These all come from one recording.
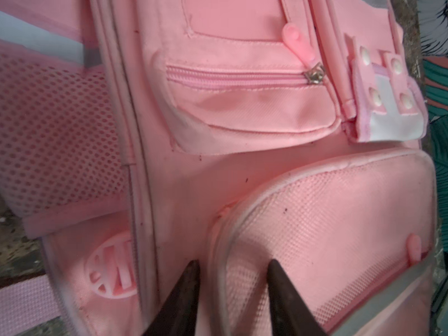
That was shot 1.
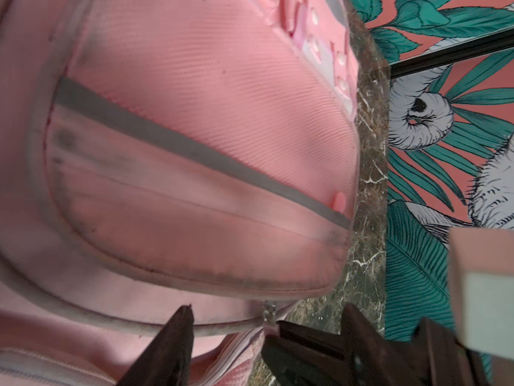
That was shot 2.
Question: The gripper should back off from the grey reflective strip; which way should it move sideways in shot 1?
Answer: right

